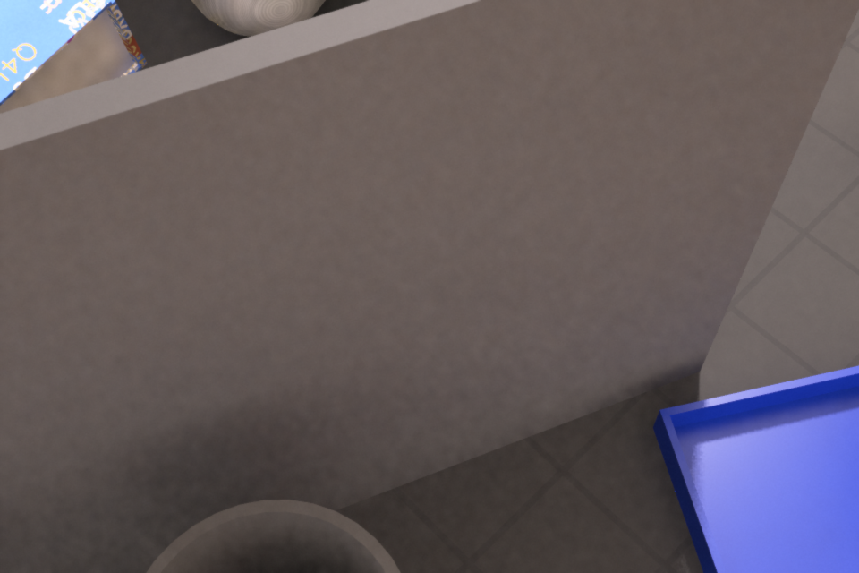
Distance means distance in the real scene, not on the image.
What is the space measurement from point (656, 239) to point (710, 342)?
0.309ft

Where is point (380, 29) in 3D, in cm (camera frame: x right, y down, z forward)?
(-0.8, -4.4, 18.1)

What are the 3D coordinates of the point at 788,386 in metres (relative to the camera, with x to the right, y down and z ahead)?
(0.123, 0.034, 0.366)

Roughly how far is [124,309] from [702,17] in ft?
0.43

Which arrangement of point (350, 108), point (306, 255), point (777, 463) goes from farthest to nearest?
point (777, 463), point (306, 255), point (350, 108)

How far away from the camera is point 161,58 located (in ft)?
1.53

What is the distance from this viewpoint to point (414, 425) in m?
0.33

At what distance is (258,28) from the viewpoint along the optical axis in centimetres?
44.1

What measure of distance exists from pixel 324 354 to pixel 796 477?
185 millimetres

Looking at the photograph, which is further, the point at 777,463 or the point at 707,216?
the point at 777,463

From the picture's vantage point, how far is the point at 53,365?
8.95 inches

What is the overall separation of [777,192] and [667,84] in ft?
0.26

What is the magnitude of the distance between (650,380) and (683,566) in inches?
2.52

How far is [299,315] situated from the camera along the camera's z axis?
0.814ft

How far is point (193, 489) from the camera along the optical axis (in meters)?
0.31

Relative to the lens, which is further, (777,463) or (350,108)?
(777,463)

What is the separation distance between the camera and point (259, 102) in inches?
7.23

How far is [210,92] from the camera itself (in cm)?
17.7

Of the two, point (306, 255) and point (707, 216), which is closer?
point (306, 255)

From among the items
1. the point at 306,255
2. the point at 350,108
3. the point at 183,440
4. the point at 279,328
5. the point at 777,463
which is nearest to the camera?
the point at 350,108

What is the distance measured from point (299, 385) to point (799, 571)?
0.598ft

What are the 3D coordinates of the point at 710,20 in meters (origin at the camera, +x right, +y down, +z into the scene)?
(0.056, -0.053, 0.212)

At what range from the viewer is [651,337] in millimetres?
342
